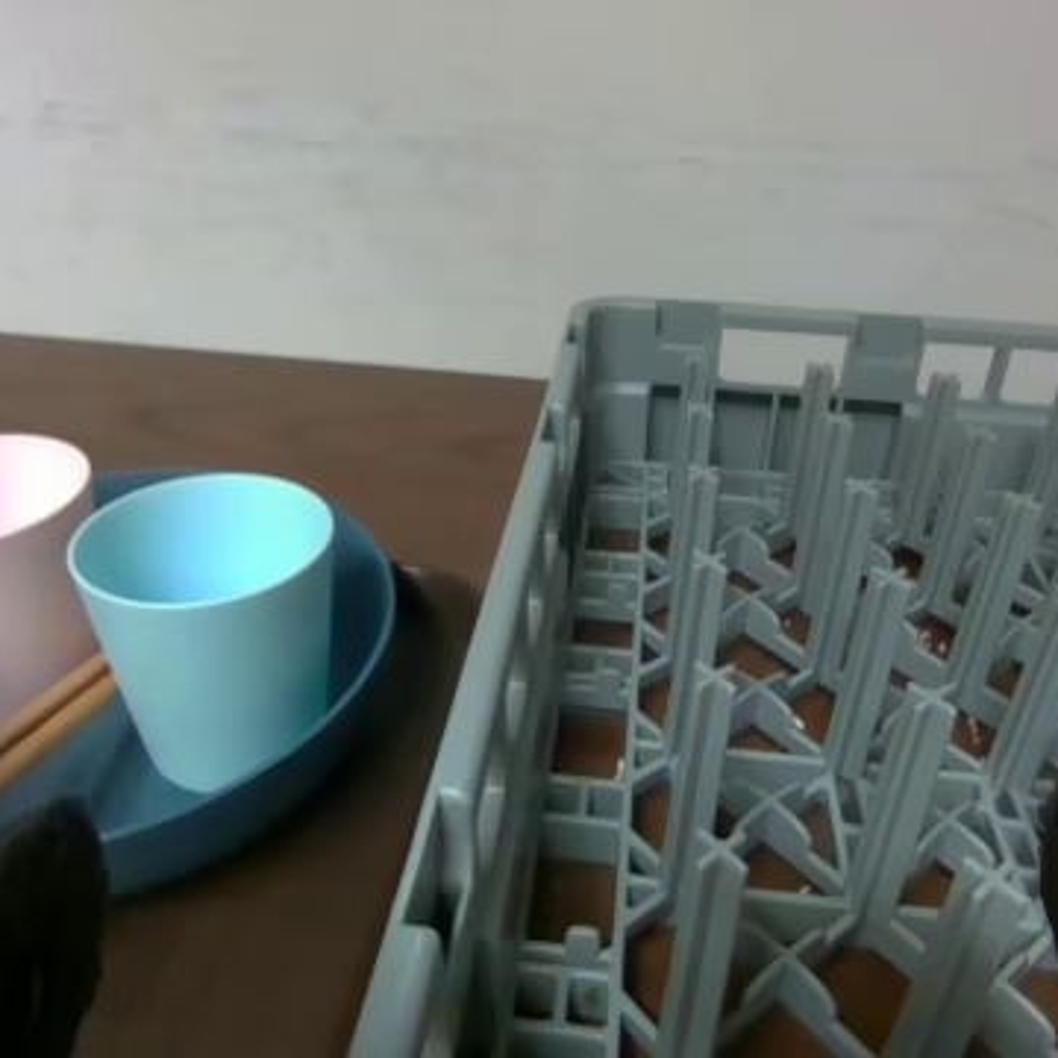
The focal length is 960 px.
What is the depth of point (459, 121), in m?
0.55
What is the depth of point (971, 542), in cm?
42.8
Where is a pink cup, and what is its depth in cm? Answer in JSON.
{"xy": [10, 486], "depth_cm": 32.9}
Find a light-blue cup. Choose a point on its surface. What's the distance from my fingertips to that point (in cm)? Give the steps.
Where the fingertips would meet: at (550, 875), depth ≈ 9.5 cm
Light-blue cup: at (198, 559), depth ≈ 31.4 cm
Forward = object depth − fingertip depth = 31.4 − 9.5 = 21.9 cm
Right of the fingertips ≈ -11.7 cm
Down from the fingertips ≈ -2.3 cm
Total distance = √(forward² + right² + down²) = √(21.9² + (-11.7)² + (-2.3)²) = 24.9 cm
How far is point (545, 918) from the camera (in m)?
0.27
